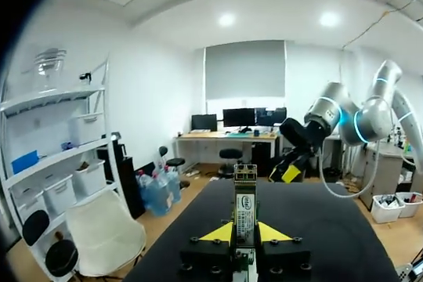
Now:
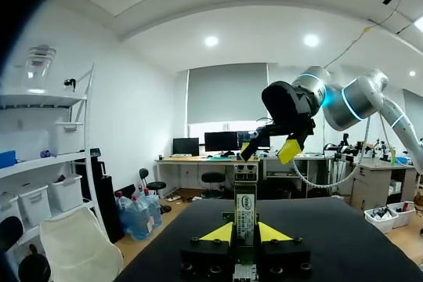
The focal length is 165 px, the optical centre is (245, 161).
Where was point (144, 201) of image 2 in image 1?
[164, 178]
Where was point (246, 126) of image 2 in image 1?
[264, 102]
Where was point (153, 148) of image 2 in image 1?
[172, 125]
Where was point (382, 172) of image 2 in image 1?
[394, 160]
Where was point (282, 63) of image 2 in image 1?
[300, 41]
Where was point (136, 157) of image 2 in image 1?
[156, 136]
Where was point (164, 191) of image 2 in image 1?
[183, 166]
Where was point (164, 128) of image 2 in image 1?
[182, 104]
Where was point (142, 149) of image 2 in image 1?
[162, 127]
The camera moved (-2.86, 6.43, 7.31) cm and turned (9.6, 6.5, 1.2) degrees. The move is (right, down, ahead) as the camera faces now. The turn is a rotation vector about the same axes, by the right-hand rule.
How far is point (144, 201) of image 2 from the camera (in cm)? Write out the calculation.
In image 1: (164, 178)
Lens distortion: too large to triangulate
Depth ≈ 156.2 cm
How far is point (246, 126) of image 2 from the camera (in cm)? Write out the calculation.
In image 1: (264, 102)
Lens distortion: small
Without the rotation = (264, 102) rotated by (-9.6, -6.5, -1.2) degrees = (244, 132)
Disparity in y = 132 - 126 = 6 px, too small to triangulate
Depth ≈ 307.8 cm
